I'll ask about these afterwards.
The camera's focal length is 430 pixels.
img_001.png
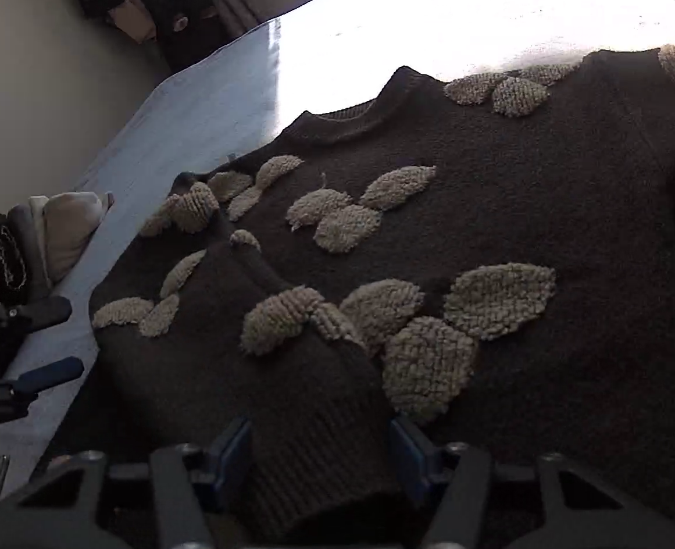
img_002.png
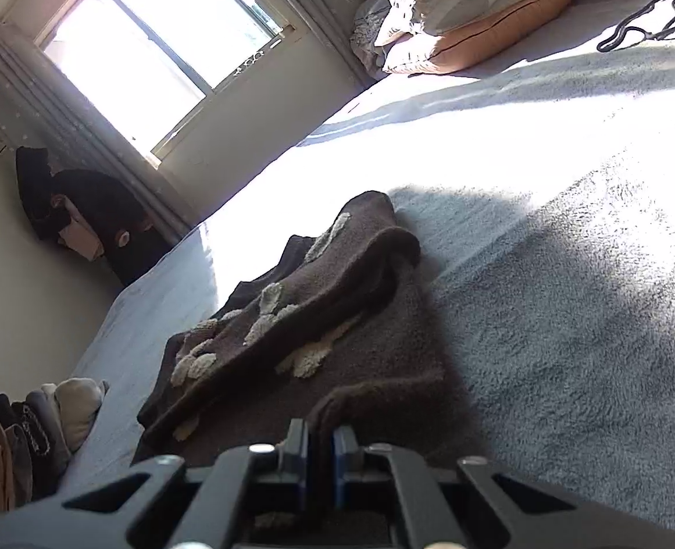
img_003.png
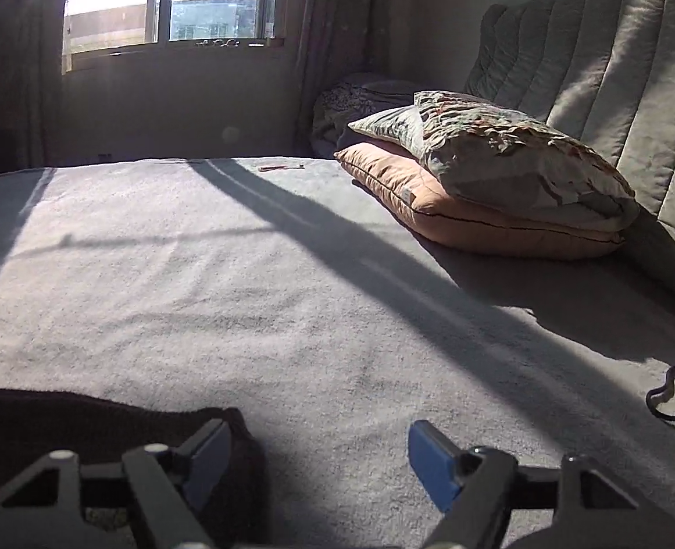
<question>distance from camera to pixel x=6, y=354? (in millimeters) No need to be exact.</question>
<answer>328 mm</answer>
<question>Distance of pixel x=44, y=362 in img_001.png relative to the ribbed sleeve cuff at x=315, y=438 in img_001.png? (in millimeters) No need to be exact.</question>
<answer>440 mm</answer>
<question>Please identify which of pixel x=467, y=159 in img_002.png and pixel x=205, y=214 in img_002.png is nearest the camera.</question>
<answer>Pixel x=467, y=159 in img_002.png</answer>
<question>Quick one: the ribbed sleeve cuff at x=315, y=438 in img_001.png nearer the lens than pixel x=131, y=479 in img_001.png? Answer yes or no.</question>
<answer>No</answer>
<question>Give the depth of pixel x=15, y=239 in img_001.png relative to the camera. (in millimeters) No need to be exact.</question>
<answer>555 mm</answer>
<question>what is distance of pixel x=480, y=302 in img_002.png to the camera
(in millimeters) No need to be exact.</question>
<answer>275 mm</answer>
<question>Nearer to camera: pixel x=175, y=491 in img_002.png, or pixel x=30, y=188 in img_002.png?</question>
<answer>Pixel x=175, y=491 in img_002.png</answer>
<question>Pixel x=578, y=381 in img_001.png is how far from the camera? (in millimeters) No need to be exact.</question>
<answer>127 mm</answer>
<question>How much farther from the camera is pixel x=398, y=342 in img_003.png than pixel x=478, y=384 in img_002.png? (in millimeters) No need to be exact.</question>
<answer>186 mm</answer>
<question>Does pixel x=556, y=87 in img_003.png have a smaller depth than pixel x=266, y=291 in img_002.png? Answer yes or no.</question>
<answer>No</answer>
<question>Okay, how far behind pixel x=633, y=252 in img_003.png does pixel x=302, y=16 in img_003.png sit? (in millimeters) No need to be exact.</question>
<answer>1365 mm</answer>
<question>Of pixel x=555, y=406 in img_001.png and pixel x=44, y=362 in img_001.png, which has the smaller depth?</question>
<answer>Pixel x=555, y=406 in img_001.png</answer>
